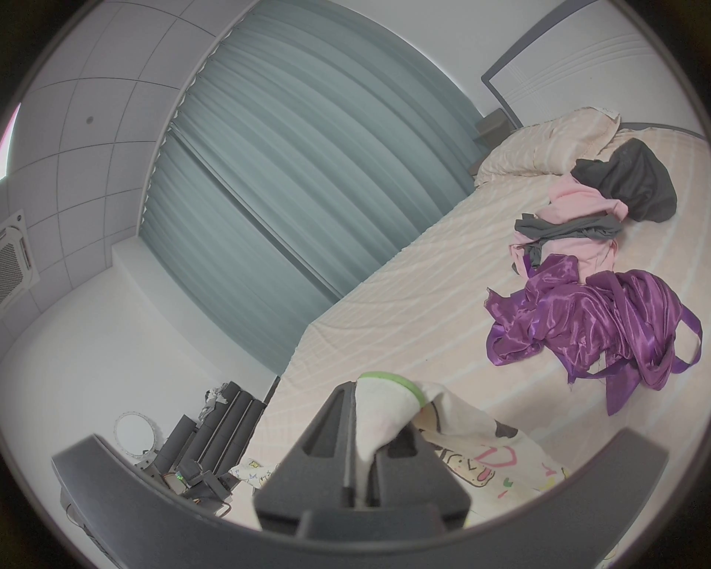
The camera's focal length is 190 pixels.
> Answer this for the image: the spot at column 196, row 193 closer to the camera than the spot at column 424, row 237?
No.
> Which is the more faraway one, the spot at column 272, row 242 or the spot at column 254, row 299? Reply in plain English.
That's the spot at column 254, row 299.
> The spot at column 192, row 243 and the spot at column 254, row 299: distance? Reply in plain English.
~0.92 m
